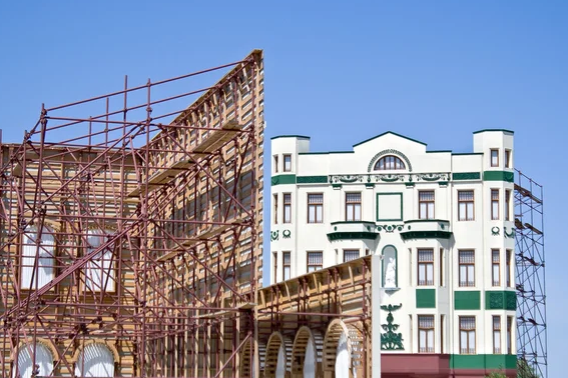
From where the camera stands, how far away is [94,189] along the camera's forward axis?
37.4 m

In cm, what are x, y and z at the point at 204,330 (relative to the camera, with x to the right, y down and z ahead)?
(-233, 417, 3317)

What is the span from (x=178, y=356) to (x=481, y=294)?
1981cm

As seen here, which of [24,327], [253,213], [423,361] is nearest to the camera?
[253,213]

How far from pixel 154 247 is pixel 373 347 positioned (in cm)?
1803

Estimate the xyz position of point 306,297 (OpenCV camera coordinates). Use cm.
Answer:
(55, 269, 2788)

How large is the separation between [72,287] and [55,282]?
34.6 feet

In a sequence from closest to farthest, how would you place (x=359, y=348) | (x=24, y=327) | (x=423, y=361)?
1. (x=359, y=348)
2. (x=24, y=327)
3. (x=423, y=361)

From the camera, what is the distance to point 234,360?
29.4 m

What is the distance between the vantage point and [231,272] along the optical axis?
30.8 meters

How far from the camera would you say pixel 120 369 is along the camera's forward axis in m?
39.9

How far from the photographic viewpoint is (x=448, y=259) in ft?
173

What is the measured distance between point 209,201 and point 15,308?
20.9 feet

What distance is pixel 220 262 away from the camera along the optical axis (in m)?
31.7

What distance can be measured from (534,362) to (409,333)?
8.78 meters

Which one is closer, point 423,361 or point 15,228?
point 15,228

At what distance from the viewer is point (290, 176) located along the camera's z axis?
54780 mm

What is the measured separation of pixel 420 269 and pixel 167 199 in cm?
1824

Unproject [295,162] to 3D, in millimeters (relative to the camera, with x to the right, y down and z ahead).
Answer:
(535, -1289, 54684)

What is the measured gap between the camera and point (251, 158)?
1141 inches

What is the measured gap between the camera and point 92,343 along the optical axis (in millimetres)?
39681

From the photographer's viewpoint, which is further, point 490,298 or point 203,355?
point 490,298

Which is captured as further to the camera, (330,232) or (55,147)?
(330,232)
